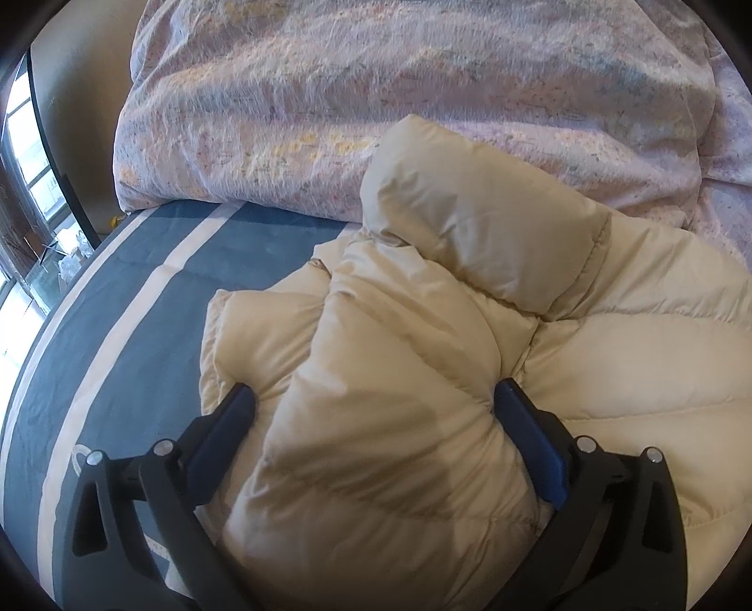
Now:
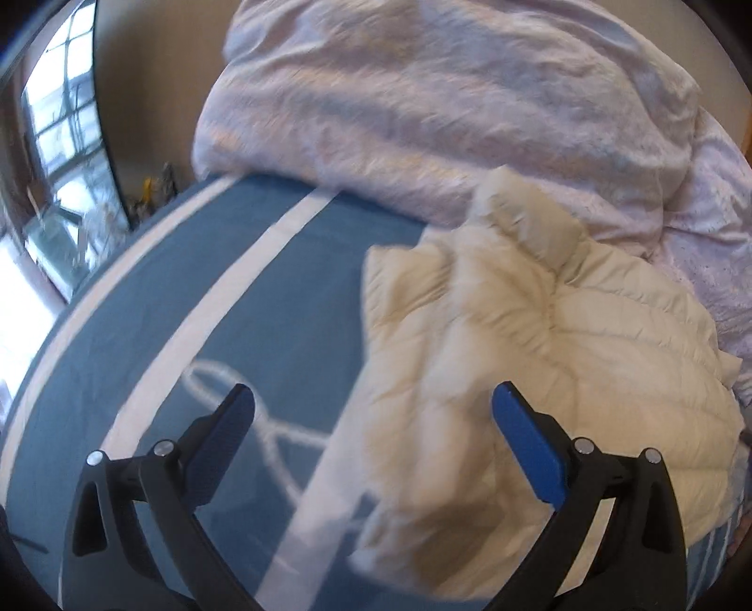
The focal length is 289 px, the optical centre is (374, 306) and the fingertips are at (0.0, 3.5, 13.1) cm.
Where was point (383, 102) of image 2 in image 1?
[255, 75]
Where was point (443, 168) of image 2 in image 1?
[350, 139]
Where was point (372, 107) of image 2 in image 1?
[243, 88]
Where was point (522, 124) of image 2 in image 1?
[455, 42]
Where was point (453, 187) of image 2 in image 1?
[362, 163]
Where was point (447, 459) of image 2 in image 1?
out of view
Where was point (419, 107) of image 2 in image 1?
[298, 65]
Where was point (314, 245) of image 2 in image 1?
[189, 286]
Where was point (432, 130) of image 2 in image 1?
[321, 89]
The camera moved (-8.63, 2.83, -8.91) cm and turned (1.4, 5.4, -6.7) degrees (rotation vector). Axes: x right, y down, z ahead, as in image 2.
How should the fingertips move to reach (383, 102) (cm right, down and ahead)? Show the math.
In image 1: (255, 75)
Lens distortion: too large to triangulate
Estimated depth ≈ 22.8 cm
Right of the camera ≈ 0.9 cm
Down from the camera ≈ -19.7 cm
Offset = (right, down, depth) − fingertips = (0.9, -19.7, 22.8) − (0.0, 3.5, 13.1) = (0.9, -23.2, 9.7) cm
Would closing now pinch that exact spot? no
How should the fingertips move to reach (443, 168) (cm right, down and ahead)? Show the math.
In image 1: (350, 139)
Lens distortion: too large to triangulate
Estimated depth ≈ 25.2 cm
Right of the camera ≈ 6.7 cm
Down from the camera ≈ -13.3 cm
Offset = (right, down, depth) − fingertips = (6.7, -13.3, 25.2) − (0.0, 3.5, 13.1) = (6.7, -16.8, 12.1) cm
Would closing now pinch that exact spot? no
